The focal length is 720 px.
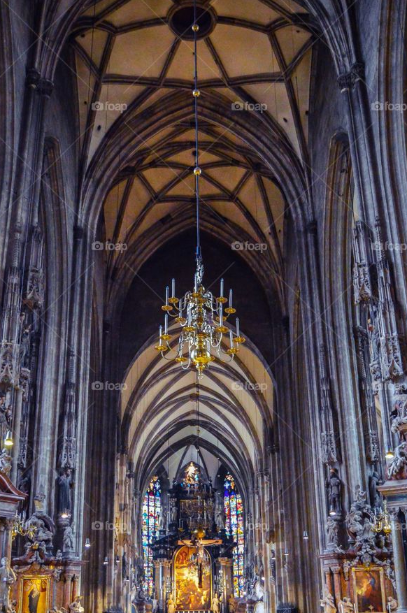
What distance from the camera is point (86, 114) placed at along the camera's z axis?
24.5 meters

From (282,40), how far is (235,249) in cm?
1063

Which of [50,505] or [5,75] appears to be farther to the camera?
[50,505]

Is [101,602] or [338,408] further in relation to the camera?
[101,602]

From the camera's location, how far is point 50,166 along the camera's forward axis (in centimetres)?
2204

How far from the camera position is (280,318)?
3163cm

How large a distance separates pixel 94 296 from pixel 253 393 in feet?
39.9

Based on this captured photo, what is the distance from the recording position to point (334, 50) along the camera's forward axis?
60.7 ft

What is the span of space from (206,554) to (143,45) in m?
39.4

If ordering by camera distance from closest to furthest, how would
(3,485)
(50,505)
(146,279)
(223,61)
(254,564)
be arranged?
(3,485) < (50,505) < (223,61) < (146,279) < (254,564)

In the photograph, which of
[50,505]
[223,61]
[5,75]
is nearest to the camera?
[5,75]

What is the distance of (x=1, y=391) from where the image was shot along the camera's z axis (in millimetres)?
14369

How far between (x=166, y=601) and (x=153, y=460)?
410 inches

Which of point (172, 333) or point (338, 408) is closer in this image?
point (338, 408)

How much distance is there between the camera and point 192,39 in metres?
24.1

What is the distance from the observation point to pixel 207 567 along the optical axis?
52.7 m

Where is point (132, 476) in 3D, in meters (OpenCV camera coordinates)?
(-4.42, 10.58, 44.24)

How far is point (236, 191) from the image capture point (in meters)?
30.9

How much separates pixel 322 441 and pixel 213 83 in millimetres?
12995

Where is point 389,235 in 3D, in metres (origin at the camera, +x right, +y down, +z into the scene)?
(3.92, -1.48, 15.28)

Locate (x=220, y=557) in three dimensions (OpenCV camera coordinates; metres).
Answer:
(1.29, 18.90, 53.25)

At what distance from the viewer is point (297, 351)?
96.7 feet

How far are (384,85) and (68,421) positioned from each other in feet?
41.8
